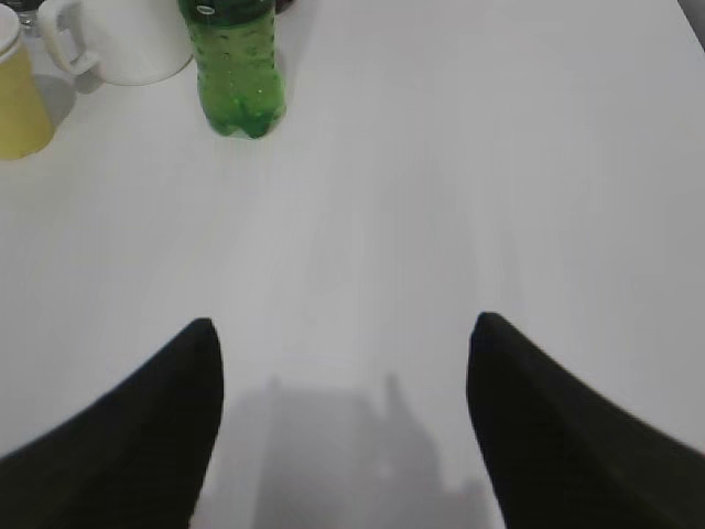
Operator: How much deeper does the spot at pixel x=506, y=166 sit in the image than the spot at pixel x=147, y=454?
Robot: With the spot at pixel x=147, y=454 set to zero depth, the spot at pixel x=506, y=166 sits at 12.0 inches.
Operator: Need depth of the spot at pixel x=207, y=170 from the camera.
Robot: The spot at pixel x=207, y=170 lies at roughly 14.9 inches from the camera.
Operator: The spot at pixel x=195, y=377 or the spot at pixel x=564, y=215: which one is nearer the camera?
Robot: Out of the spot at pixel x=195, y=377 and the spot at pixel x=564, y=215, closest to the camera is the spot at pixel x=195, y=377.
